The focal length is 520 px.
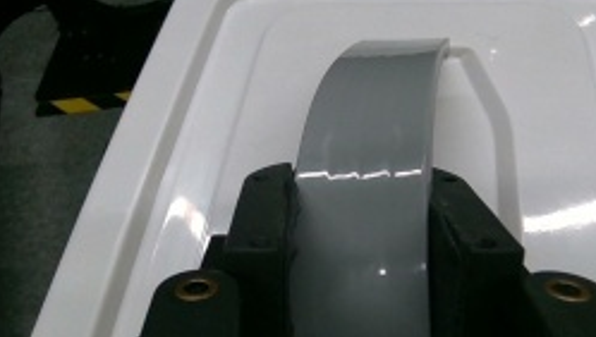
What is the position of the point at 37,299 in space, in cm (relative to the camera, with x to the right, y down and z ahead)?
(-50.7, 25.6, 100.6)

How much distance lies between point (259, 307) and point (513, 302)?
0.120 ft

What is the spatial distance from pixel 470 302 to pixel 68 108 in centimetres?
136.5

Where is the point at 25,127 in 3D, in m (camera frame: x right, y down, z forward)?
(-0.675, -0.101, 1.296)

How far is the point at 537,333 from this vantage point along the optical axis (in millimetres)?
64

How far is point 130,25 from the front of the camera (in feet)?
4.65

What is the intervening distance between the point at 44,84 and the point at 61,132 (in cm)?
17.8

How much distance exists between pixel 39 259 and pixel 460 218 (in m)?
1.14

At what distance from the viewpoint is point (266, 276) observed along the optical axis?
0.08m

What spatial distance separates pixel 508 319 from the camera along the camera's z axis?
0.07 m

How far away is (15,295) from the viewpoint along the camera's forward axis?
1.02 meters

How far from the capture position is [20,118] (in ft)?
4.33

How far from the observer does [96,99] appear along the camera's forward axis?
129.1 centimetres

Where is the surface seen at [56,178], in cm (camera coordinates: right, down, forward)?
(-54.6, 2.2, 117.9)

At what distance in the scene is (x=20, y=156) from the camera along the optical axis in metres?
1.24

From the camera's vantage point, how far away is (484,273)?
74 mm
